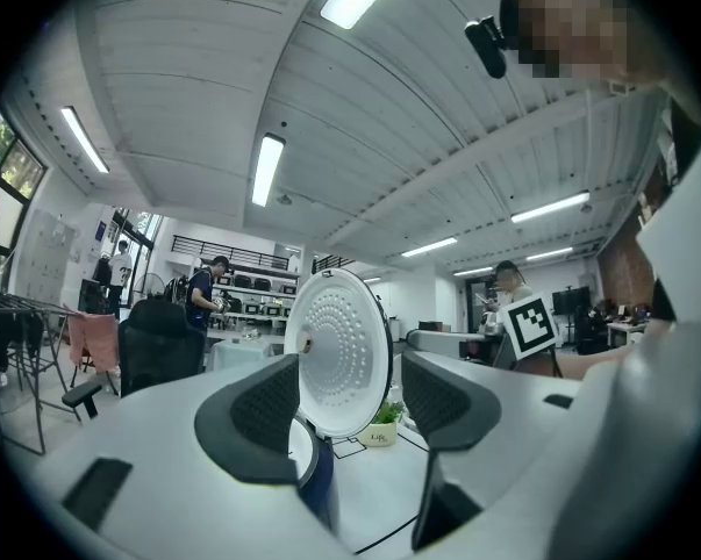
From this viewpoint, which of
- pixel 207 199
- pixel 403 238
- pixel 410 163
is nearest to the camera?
pixel 410 163

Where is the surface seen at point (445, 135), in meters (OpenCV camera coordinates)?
(0.939, -1.423, 1.281)

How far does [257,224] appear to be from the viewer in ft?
10.588

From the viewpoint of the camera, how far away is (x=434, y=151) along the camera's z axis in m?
1.512

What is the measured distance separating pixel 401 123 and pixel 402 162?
0.500 metres

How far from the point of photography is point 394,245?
4.068 meters

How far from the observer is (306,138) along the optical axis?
1462 millimetres

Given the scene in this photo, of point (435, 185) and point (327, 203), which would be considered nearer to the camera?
point (435, 185)

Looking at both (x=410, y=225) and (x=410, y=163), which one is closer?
(x=410, y=163)

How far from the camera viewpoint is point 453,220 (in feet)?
9.122

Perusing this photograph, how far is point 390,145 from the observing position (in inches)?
59.78

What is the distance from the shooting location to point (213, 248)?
597.5 cm

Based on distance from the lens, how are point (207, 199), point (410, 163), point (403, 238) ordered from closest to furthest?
point (410, 163) < point (207, 199) < point (403, 238)

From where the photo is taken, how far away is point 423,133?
1311 mm

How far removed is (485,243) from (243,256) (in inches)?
340.82

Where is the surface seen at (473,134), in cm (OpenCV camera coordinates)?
(122.0, -143.7, 118.6)

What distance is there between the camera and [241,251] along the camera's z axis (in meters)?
6.951

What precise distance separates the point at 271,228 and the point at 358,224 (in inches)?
72.26

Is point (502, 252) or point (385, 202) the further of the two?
point (502, 252)

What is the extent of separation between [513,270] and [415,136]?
156.4 centimetres

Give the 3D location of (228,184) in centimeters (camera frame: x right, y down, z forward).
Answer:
(-173.5, -133.9, 199.1)

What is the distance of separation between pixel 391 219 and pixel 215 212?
323.1 centimetres

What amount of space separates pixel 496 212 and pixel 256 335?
421.3cm
